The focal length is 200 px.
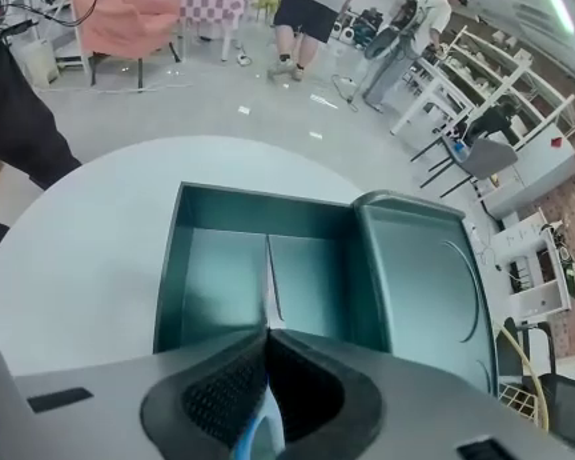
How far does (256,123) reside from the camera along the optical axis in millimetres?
1376

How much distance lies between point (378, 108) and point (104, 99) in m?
2.941

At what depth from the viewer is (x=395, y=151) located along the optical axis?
197.4cm

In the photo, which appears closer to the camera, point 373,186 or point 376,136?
point 373,186

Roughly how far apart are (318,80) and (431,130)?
2360 mm

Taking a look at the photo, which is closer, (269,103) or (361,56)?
(269,103)

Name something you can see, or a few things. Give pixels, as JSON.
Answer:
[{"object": "box", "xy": [220, 272]}, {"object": "blue handle", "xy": [250, 452]}, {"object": "thin blades", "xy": [268, 287]}]

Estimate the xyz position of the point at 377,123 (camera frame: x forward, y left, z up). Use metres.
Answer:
(2.127, -1.077, 1.252)

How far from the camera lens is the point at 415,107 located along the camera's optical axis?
1.793 m

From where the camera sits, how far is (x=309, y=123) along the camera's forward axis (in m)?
1.616

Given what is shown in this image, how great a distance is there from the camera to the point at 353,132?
5.935 ft

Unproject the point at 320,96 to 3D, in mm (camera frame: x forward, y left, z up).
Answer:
(1929, -372, 1433)

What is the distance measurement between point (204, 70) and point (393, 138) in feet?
7.032

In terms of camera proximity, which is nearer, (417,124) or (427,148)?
(427,148)

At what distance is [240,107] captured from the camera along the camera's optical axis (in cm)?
139.8

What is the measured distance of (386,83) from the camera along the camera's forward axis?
197.1 centimetres

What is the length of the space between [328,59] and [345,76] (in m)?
0.607

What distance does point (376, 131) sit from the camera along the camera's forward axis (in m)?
2.007
